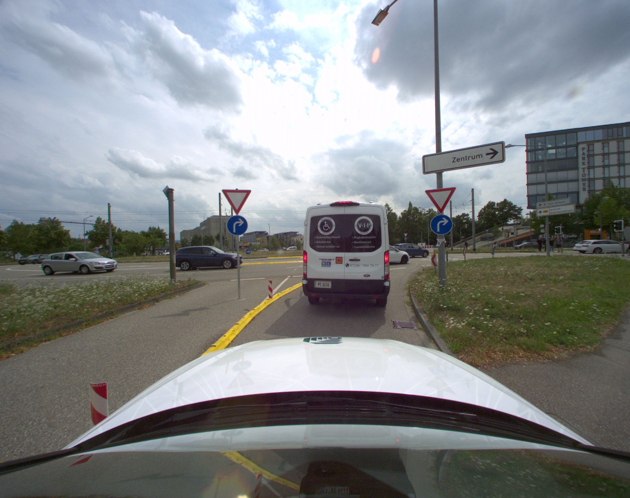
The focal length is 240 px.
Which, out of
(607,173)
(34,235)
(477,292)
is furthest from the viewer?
(607,173)

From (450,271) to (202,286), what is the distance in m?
10.7

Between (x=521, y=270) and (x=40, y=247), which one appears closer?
(x=521, y=270)

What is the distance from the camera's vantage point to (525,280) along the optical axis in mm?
8060

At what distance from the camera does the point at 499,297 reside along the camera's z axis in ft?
19.2

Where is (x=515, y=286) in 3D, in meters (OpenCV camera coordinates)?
(5.92, 1.15, 7.11)

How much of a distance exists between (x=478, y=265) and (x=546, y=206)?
13.2 m

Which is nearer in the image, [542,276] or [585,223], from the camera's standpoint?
[542,276]

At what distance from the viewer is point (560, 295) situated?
582 cm

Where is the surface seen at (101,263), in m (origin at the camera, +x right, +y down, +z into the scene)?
(-14.45, 1.07, 15.63)

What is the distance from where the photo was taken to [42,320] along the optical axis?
4.41 metres

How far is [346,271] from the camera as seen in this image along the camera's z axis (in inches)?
201

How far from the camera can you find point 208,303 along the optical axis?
6.35m

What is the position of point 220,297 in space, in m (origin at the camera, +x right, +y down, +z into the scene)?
(-2.96, 1.48, 7.03)

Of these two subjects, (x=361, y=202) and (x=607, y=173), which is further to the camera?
(x=607, y=173)

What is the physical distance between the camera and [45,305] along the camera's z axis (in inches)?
174

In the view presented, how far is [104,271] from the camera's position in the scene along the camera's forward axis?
16.1m

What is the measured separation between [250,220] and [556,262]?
18998 millimetres

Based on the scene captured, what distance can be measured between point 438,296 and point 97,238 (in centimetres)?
7834

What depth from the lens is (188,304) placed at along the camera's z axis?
6359 millimetres

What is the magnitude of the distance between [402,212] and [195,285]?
197 ft

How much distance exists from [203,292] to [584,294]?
1075 centimetres

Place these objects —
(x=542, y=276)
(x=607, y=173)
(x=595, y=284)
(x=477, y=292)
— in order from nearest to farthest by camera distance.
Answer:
1. (x=477, y=292)
2. (x=595, y=284)
3. (x=542, y=276)
4. (x=607, y=173)
